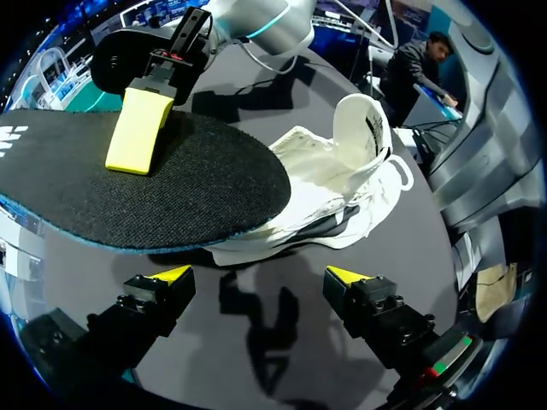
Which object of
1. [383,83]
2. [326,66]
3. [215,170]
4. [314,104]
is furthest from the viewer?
[383,83]

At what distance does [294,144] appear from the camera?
0.157 metres

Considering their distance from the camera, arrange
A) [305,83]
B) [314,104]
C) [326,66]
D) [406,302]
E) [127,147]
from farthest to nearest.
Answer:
[326,66], [305,83], [314,104], [406,302], [127,147]

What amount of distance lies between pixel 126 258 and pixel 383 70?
1950mm

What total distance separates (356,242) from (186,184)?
0.750 feet

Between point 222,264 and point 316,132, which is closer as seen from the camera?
point 222,264

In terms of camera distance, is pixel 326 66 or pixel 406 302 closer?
pixel 406 302

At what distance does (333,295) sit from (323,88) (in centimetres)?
47.9

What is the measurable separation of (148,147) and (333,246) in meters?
0.220

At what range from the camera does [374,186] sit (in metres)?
0.182

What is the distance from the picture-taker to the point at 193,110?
33.7 cm

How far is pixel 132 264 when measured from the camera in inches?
7.94

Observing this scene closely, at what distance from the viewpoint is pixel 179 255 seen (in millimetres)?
213

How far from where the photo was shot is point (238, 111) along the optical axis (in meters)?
0.332

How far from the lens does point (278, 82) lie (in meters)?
0.391

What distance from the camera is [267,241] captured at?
15.0 cm

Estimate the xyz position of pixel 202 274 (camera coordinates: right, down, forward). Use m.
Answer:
(-0.081, 0.088, 0.205)

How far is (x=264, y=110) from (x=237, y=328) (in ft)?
1.232

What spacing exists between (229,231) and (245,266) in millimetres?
153

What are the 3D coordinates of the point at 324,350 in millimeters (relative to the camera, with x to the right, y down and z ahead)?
(71, 185, 164)

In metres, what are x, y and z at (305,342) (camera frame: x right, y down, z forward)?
(0.046, 0.170, 0.171)

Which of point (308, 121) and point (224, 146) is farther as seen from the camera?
point (308, 121)

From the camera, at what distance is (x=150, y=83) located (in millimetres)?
63
